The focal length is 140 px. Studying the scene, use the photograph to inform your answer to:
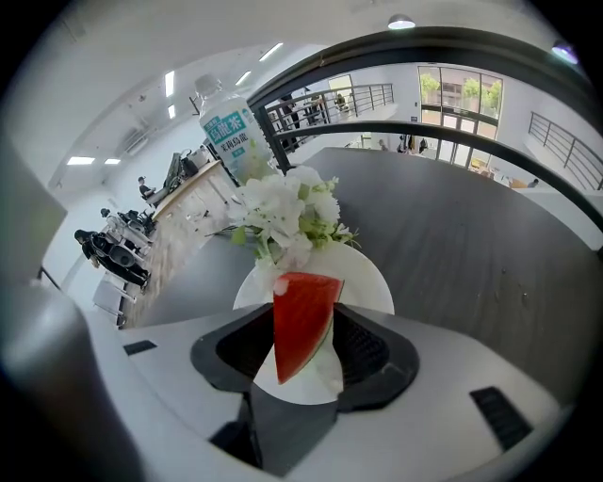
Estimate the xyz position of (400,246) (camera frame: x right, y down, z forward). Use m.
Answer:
(0.114, 0.009, 0.145)

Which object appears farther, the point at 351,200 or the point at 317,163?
the point at 317,163

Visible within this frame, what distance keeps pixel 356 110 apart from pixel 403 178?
191.00 inches

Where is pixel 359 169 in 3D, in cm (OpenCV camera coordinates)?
(11.6, -13.8, 25.9)

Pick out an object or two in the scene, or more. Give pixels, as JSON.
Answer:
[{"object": "small white plate", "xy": [372, 281]}]

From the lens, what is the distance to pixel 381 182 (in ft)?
0.719

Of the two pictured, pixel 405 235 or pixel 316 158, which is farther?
pixel 316 158

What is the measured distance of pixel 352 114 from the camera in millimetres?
3187

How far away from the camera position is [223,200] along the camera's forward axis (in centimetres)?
228.9

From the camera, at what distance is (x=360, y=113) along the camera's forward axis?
126.79 inches

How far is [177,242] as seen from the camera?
2.094 meters

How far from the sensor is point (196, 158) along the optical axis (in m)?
1.407

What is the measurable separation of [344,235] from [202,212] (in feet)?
9.920

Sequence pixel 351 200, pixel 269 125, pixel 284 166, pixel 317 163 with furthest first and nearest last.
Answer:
pixel 284 166 → pixel 269 125 → pixel 317 163 → pixel 351 200

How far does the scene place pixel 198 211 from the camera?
2.507 m

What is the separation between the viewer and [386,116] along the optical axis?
3.599 m

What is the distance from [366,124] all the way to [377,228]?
38.0cm

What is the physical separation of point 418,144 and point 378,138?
1718 mm
